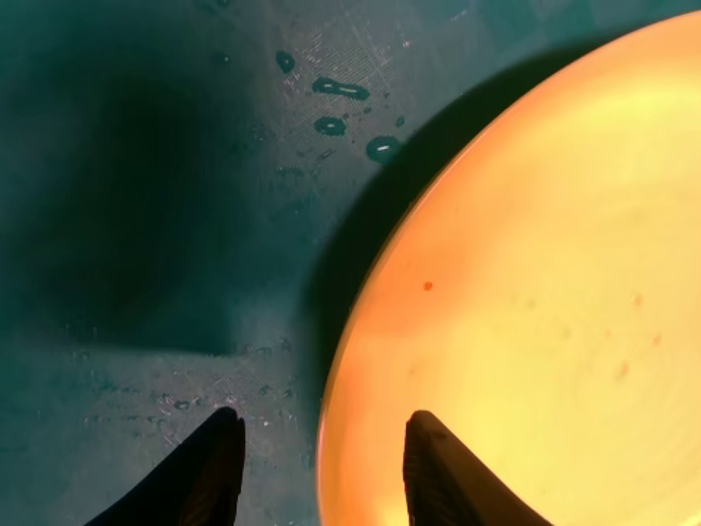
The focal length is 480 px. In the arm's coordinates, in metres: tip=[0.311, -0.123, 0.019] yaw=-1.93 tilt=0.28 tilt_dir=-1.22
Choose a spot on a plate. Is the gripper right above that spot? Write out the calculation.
Plate: pixel (557, 292)
Where the gripper would land: (300, 370)
Offset right in the picture ≈ 0.068 m
Offset up in the picture ≈ 0.018 m
Picture right, in the arm's axes = (cos(yaw), sin(yaw)) = (cos(-1.93), sin(-1.93)) = (-0.352, -0.936)
Picture up, in the arm's axes = (-sin(yaw), cos(yaw)) = (0.936, -0.352)
Move = offset right × picture right + offset up × picture up = 0.068 × (-0.352, -0.936) + 0.018 × (0.936, -0.352) = (-0.007, -0.070) m
Goal = tip + move = (0.311, -0.123) + (-0.007, -0.070) = (0.304, -0.193) m
Distance to move = √((-0.007)² + (-0.070)²) = 0.070 m
Lined up (within 0.02 m)? 0.070 ≥ 0.02, so no
